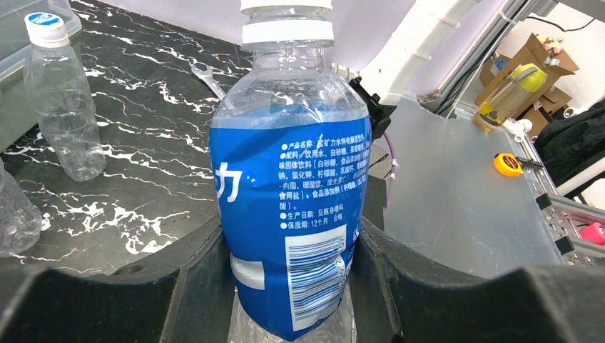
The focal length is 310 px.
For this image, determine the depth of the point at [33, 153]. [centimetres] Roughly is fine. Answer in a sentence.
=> Looking through the camera, the point at [33, 153] is about 43 centimetres away.
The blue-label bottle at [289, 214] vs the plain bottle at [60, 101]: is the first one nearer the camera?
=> yes
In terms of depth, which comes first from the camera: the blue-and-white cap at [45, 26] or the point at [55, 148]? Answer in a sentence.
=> Comparing the blue-and-white cap at [45, 26] and the point at [55, 148], the smaller distance from the camera belongs to the blue-and-white cap at [45, 26].
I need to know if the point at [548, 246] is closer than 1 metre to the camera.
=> yes
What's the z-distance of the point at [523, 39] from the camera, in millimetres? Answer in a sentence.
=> Relative to the camera, the point at [523, 39] sits at a depth of 2365 millimetres.
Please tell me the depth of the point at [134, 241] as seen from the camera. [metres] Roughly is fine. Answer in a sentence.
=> From where the picture was taken, the point at [134, 241] is about 0.40 metres away.
